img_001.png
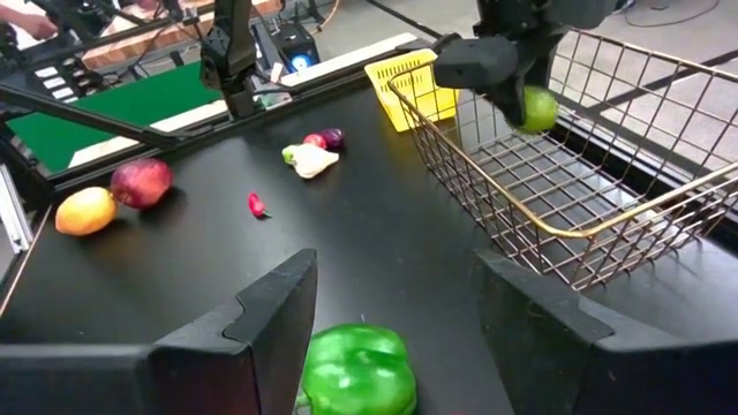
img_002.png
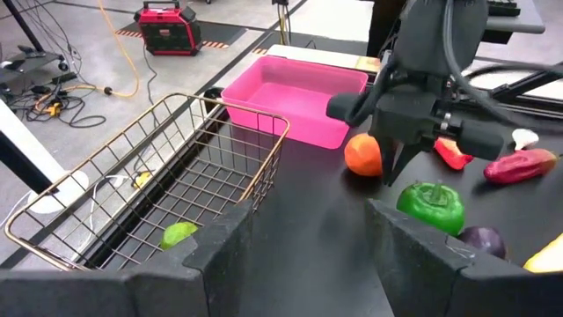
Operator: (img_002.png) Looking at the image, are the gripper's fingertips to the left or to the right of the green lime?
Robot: Right
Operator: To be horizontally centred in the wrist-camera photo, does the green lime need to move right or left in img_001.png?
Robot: Left
